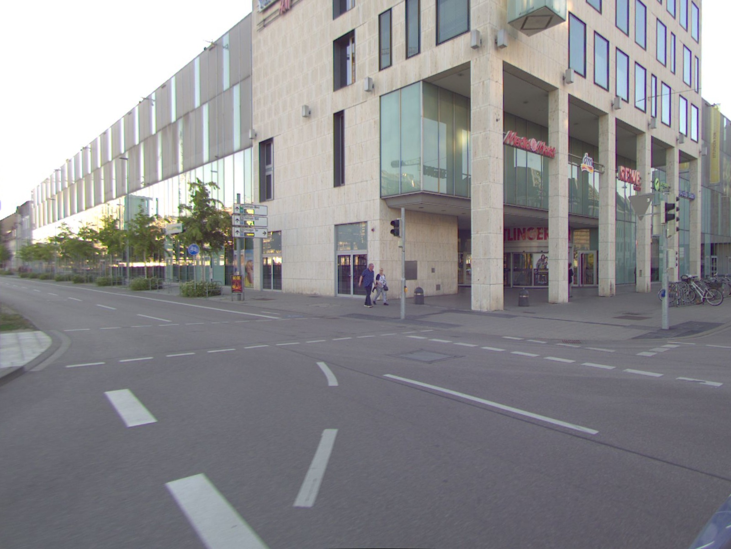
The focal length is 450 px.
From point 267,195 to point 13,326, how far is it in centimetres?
1859

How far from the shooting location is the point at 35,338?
9.46 m

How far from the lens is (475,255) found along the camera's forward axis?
17.0m

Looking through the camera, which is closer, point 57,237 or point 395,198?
point 395,198

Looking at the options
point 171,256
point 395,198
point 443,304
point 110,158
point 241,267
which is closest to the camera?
point 443,304

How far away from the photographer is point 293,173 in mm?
25832

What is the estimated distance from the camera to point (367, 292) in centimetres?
1828

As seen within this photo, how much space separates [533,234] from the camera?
30218 mm

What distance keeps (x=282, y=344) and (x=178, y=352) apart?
185 centimetres

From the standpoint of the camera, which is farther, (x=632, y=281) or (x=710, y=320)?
(x=632, y=281)

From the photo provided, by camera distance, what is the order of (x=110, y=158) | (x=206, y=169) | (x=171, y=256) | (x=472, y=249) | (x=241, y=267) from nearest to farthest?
(x=472, y=249) → (x=241, y=267) → (x=206, y=169) → (x=171, y=256) → (x=110, y=158)

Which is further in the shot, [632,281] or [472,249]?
[632,281]

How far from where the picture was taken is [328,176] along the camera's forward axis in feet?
76.9

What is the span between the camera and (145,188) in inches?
1779

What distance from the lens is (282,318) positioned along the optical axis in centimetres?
1473

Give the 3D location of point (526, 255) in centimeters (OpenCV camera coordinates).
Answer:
(1243, -143, 3461)

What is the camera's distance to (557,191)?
19694 millimetres

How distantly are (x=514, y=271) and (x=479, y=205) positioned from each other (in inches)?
625

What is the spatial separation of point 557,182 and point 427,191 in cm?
586

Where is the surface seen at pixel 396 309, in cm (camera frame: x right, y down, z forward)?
(117, 125, 1697)

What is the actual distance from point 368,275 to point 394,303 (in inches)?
66.2

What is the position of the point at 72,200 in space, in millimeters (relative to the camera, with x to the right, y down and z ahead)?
(-43779, -10695, 69426)

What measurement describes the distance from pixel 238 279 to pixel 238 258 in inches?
54.1
